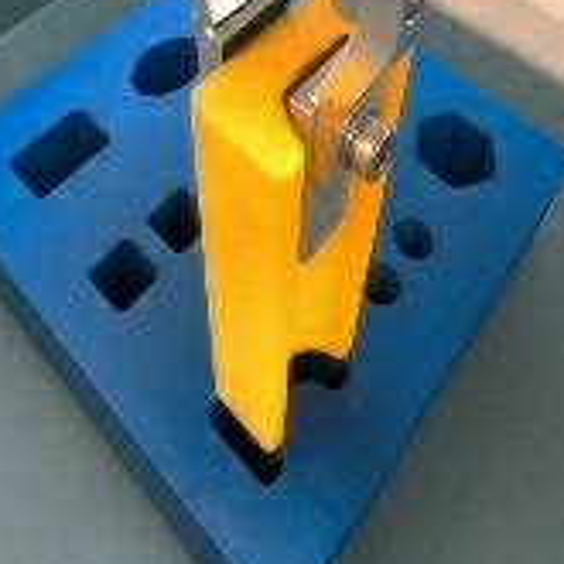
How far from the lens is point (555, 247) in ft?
1.043

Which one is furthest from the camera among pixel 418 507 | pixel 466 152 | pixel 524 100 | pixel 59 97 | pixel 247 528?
pixel 524 100

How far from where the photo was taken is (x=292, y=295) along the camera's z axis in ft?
0.461

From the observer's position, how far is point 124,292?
24.8 cm

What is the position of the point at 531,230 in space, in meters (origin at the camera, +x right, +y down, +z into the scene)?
(0.116, -0.018, 0.256)

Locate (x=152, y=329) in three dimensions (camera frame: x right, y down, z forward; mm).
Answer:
(-52, 15, 212)

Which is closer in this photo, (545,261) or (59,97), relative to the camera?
(59,97)

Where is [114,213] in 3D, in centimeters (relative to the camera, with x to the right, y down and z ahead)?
(-7.6, -2.3, 23.9)

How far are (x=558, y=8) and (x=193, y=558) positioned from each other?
0.662ft

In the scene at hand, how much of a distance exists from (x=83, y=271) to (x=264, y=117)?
0.444 ft

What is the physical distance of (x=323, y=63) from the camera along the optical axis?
12.4 centimetres

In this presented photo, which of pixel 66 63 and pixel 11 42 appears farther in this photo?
pixel 11 42

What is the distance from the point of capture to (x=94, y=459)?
0.236 metres

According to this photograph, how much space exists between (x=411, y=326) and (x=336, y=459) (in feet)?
0.187

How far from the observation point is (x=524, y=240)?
25.1cm

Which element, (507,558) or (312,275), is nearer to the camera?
(312,275)

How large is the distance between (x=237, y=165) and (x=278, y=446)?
10.2 cm

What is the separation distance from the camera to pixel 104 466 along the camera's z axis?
23.5cm

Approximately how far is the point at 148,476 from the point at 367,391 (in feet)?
0.293

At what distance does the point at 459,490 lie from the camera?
9.63 inches

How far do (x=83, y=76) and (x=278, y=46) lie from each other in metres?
0.190

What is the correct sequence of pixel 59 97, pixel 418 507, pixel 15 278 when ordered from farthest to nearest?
pixel 59 97
pixel 418 507
pixel 15 278

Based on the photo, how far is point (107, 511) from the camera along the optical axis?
226mm
